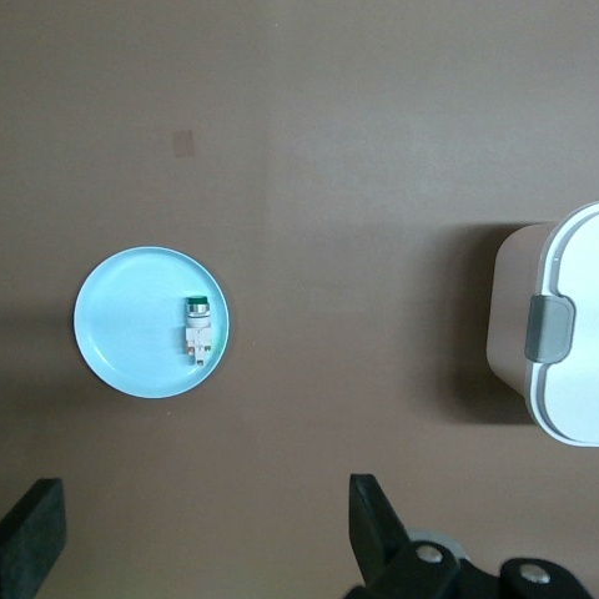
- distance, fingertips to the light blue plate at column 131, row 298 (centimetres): 44.5
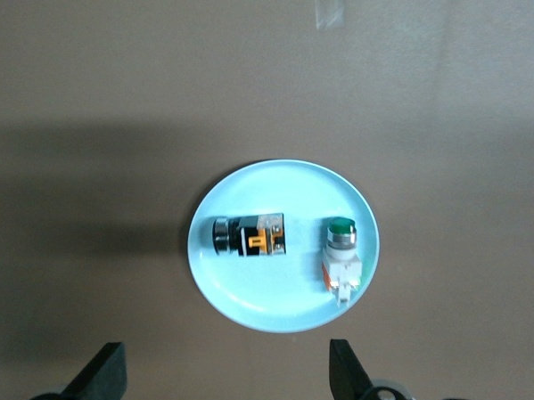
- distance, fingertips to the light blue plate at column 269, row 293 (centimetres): 20.8
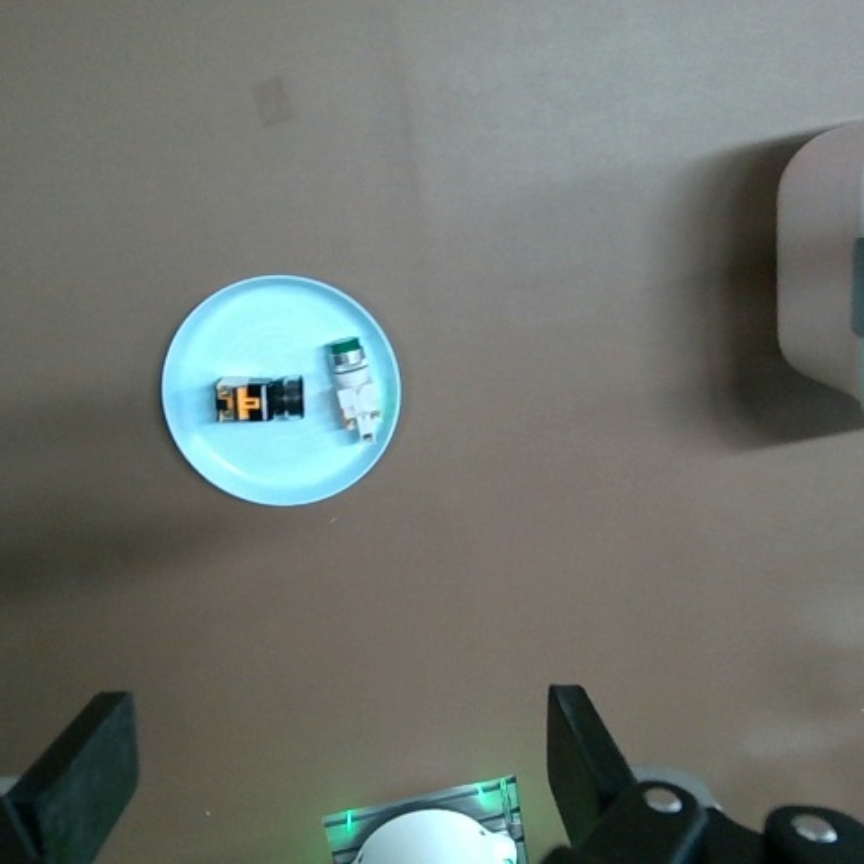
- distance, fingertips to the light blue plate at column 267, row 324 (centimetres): 42.0
